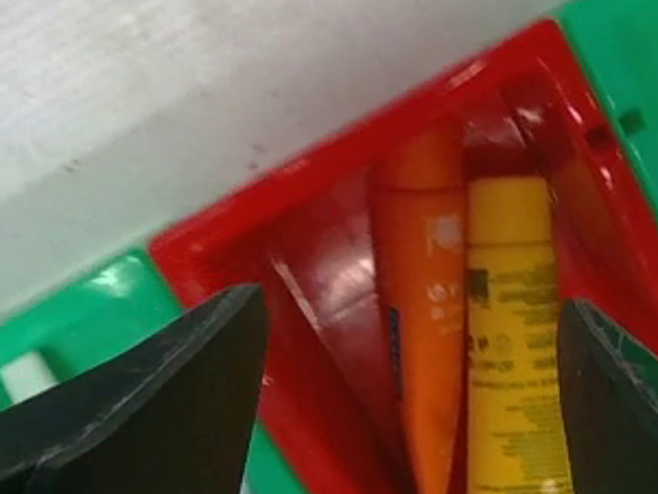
**How far from point (55, 202) is point (475, 86) (cm)? Roughly is fine. Just the number.**
16

**Say which is more distant from the camera: point (230, 315) or point (55, 202).**
point (55, 202)

**Find the depth of point (586, 346). (Unit: cm) Roughly is fine. Just the number.**
12

**Please tell me whether point (475, 86) or point (90, 184) is farther from the camera.**
point (90, 184)

**distance from camera to point (33, 160) (cm)? Roughly is fine. Just the number.**
30

**Camera-to-point (486, 464) range (cm)? Roughly is fine. Just the number.**
28

**Work out how far point (230, 315) is from point (486, 464). (Unit: cm) Roughly is fine. Just the number.**
17

